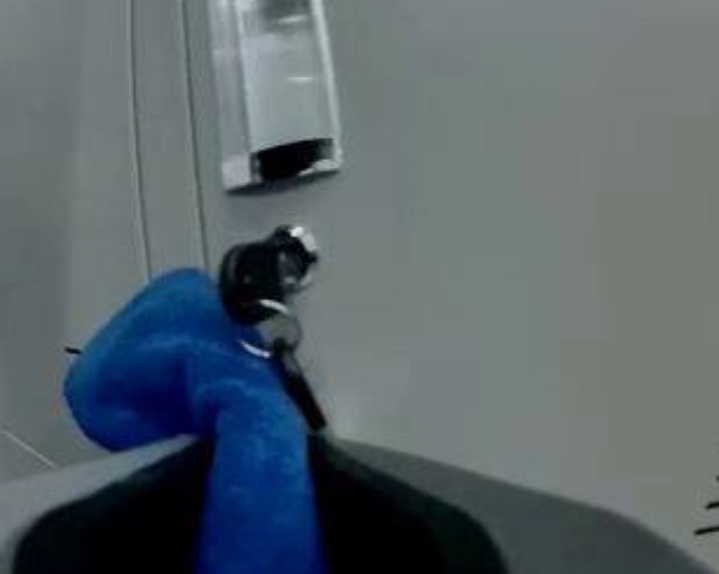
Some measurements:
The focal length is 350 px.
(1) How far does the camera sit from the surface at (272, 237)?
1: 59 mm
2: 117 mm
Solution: 2
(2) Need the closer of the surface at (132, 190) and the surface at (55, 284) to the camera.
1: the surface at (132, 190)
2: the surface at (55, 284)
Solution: 1
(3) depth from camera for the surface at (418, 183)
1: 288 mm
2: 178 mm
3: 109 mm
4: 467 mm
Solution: 3
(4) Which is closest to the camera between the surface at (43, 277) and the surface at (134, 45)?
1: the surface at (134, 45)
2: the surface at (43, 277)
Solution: 1
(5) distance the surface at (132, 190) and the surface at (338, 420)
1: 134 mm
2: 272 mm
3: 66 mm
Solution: 1
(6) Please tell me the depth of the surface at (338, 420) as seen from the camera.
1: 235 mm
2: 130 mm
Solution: 2
